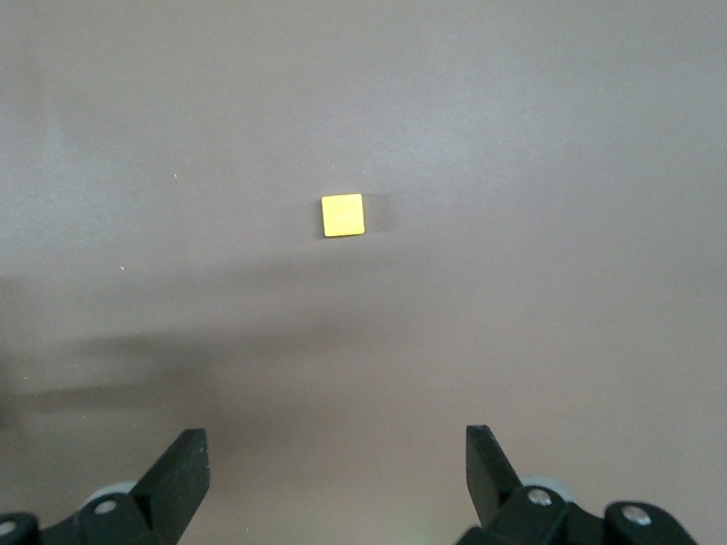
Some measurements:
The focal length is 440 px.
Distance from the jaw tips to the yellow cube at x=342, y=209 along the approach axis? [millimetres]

403 mm

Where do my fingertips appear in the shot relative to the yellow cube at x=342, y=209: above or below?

below

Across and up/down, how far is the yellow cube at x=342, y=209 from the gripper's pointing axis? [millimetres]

left by 15 mm; up by 95 mm

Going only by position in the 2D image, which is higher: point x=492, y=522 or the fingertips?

the fingertips

